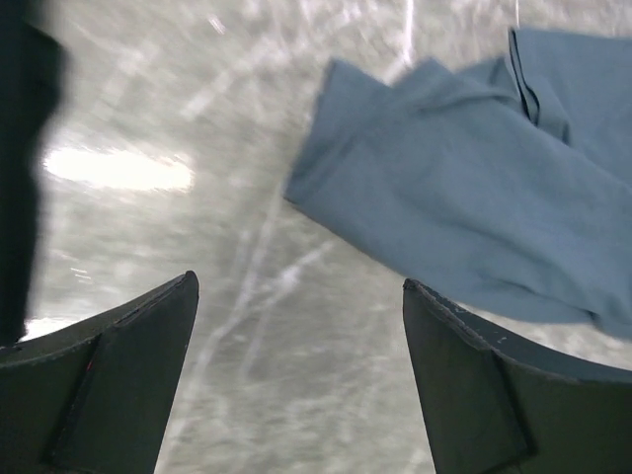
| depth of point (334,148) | 28.7 centimetres. |
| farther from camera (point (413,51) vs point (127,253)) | Point (413,51). |
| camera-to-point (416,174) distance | 30.9 centimetres. |
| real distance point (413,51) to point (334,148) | 10.4 centimetres. |
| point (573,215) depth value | 34.6 centimetres. |
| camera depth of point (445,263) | 31.9 centimetres. |
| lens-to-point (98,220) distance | 24.2 centimetres. |
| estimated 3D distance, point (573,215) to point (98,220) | 38.5 centimetres. |
